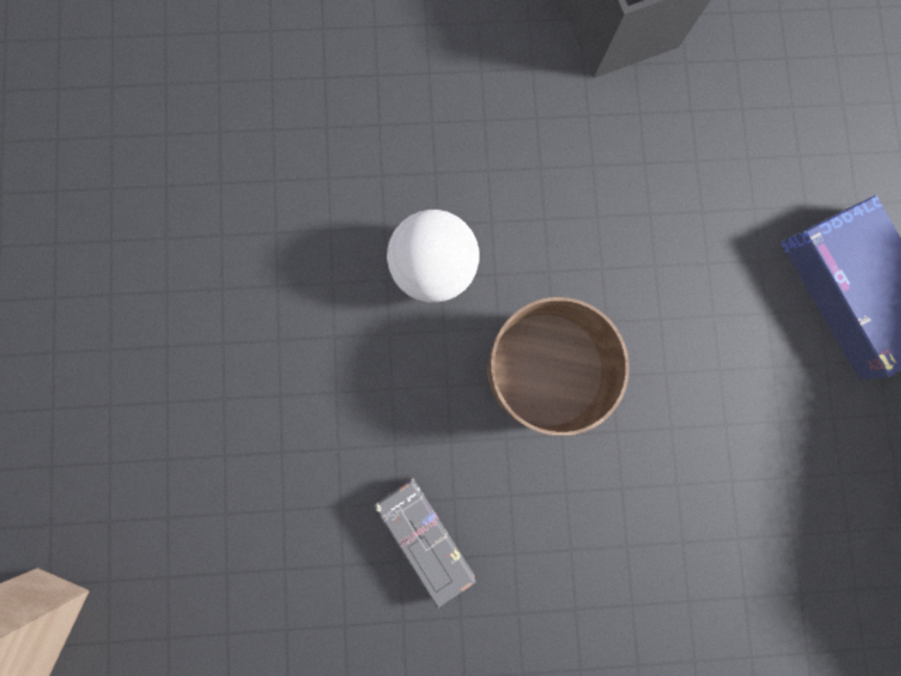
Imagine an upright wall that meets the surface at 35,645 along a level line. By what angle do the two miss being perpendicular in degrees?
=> 90
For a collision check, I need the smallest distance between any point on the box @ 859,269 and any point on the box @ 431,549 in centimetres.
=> 20.1
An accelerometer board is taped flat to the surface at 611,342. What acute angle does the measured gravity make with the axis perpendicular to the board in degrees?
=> 88
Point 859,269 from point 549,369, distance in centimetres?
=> 14.5
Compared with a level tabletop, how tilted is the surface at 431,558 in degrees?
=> 0
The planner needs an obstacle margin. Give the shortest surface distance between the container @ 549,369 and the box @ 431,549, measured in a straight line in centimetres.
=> 5.0
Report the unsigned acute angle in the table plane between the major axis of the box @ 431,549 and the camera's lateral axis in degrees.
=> 57
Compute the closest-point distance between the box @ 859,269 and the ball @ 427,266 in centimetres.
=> 14.8
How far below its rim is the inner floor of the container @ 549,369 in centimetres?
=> 3.0
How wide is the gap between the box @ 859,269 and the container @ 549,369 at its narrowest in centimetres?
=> 10.4
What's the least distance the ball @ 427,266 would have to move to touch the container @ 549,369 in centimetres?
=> 2.4
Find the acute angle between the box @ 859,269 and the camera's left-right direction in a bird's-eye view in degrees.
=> 63
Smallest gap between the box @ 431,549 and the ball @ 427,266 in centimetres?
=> 7.8
